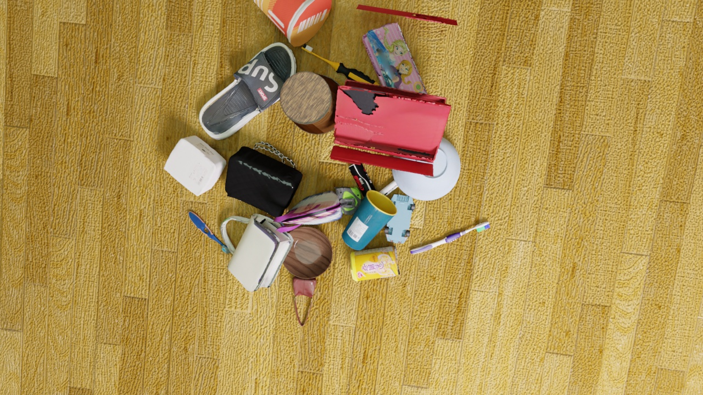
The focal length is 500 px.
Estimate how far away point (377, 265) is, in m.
1.09
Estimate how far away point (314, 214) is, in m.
1.03
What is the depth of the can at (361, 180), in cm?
112.1
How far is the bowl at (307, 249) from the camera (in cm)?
114.8
